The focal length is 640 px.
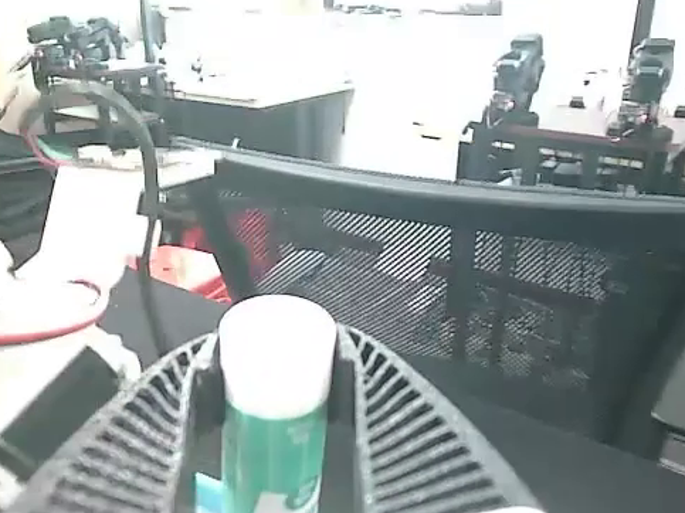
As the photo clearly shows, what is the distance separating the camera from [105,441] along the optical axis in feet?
0.312

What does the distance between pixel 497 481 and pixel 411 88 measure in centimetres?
335.4

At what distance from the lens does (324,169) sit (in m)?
0.521

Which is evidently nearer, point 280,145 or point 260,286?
point 260,286

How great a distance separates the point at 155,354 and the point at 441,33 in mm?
2847

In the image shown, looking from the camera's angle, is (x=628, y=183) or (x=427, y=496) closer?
(x=427, y=496)

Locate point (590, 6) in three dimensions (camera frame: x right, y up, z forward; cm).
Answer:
(95.2, 96.3, 249.6)

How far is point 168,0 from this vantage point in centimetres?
409.8

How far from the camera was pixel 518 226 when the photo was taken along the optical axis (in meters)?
0.469

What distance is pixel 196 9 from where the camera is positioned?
4.043 meters

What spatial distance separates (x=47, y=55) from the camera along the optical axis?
3.220 metres

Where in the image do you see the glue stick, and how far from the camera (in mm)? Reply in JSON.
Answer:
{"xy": [275, 449], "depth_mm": 124}

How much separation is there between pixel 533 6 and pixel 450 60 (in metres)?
0.503

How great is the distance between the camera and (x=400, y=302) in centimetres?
56.6

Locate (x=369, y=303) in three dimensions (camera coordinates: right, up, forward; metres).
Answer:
(0.024, -0.043, 0.582)

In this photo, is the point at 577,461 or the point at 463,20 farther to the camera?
the point at 463,20

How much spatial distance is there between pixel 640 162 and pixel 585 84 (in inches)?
27.86

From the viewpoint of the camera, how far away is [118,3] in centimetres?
396.9
